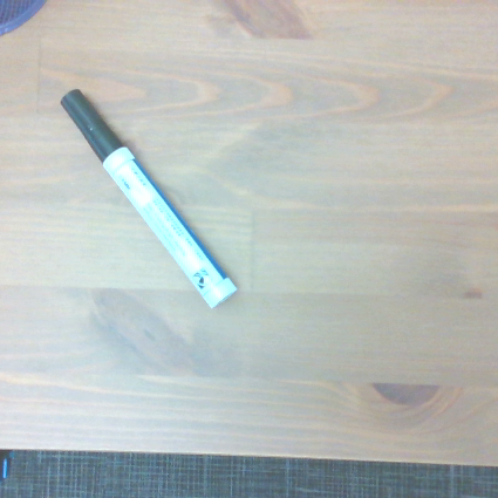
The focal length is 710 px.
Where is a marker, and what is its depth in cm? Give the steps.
Pixel: (158, 213)
Endpoints: (68, 93), (224, 299)
Apparent span = √((224 − 68)² + (299 − 93)²) = 258 px
True span ≈ 13.7 cm
Depth = focal length × true span ÷ apparent span = 710 × 13.7 ÷ 258 = 37.7 cm
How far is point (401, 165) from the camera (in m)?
0.383
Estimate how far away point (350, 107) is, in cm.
38.5
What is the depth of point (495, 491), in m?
1.031
